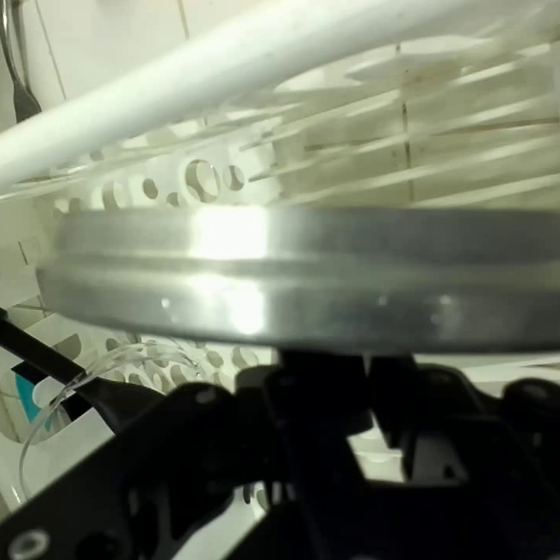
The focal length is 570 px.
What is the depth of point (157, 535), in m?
0.102
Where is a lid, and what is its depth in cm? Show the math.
Position in the image: (352, 287)
Edges: (360, 352), (363, 207)
Apparent size = √((363 - 360)² + (352 - 207)²) = 145 px
Physical size ≈ 2.4 cm
Depth = focal length × physical size / apparent size = 570 × 2.4 / 145 = 9.4 cm
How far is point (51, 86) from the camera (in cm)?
37.8
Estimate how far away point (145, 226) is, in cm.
11.1
